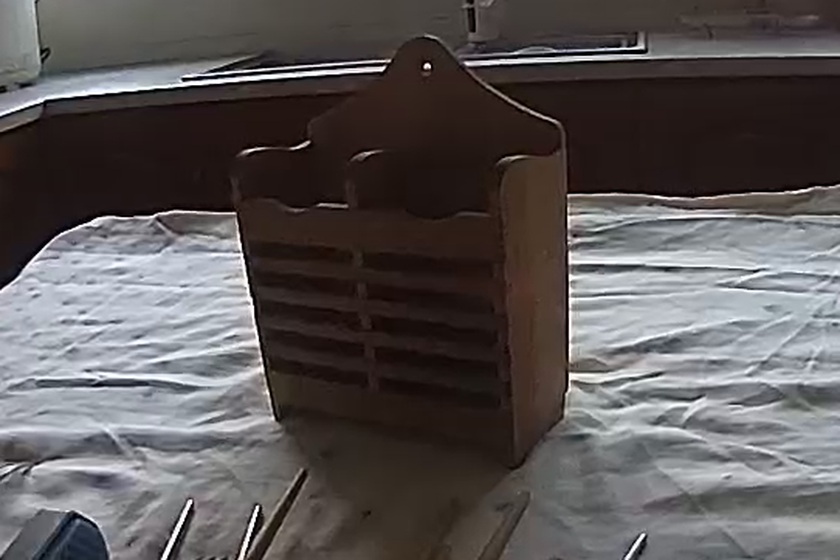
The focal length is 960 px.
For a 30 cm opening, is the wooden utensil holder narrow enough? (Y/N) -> Y
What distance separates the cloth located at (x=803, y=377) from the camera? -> 48.4 cm
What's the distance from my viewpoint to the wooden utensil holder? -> 41.5 cm
